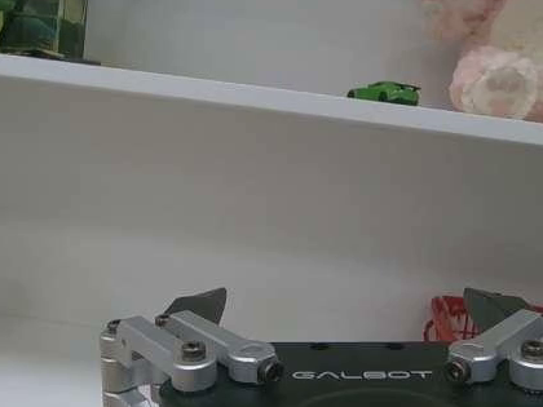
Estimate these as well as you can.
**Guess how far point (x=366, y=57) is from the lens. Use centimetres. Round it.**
65 centimetres

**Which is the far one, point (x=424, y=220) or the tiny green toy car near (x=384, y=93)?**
point (x=424, y=220)

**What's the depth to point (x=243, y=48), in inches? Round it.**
26 inches

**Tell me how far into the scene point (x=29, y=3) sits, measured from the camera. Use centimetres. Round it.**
56 centimetres

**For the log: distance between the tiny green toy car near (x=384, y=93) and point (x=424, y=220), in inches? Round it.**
10 inches

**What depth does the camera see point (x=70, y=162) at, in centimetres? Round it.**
72 centimetres

